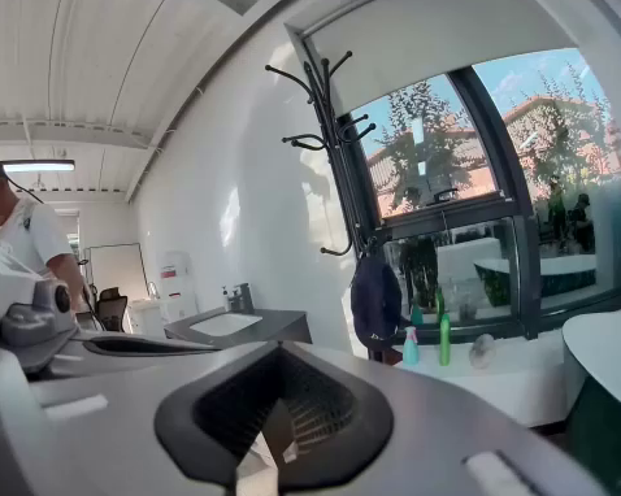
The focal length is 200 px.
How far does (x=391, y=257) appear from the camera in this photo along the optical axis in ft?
3.498

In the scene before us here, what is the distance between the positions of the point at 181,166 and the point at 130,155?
146.0cm

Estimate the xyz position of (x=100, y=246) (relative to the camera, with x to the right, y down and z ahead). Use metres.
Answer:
(-3.535, -0.036, 2.229)

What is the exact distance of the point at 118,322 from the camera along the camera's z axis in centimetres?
159.5

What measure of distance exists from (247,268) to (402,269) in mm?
907

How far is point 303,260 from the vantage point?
0.968 meters

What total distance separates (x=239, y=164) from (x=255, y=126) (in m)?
0.261

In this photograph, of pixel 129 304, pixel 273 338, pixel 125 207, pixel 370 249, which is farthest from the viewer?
pixel 125 207

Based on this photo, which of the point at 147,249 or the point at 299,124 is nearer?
the point at 299,124

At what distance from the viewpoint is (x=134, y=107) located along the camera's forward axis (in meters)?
1.347

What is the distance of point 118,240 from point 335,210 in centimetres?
382.9

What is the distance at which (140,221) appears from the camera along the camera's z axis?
8.458ft

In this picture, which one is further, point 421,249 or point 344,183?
point 421,249

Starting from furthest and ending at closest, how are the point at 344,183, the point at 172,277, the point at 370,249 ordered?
the point at 172,277 > the point at 344,183 > the point at 370,249

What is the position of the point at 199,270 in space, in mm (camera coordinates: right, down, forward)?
(-954, 200, 1519)

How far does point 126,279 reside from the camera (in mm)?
2431

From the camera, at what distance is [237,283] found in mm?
1255

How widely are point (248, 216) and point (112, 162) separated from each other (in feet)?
9.681

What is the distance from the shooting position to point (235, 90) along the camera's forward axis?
3.790ft

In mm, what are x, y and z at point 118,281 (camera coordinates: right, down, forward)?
(-3153, 566, 2331)

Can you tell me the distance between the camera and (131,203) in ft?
9.313

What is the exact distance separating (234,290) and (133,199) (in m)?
3.590

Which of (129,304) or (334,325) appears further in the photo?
(129,304)
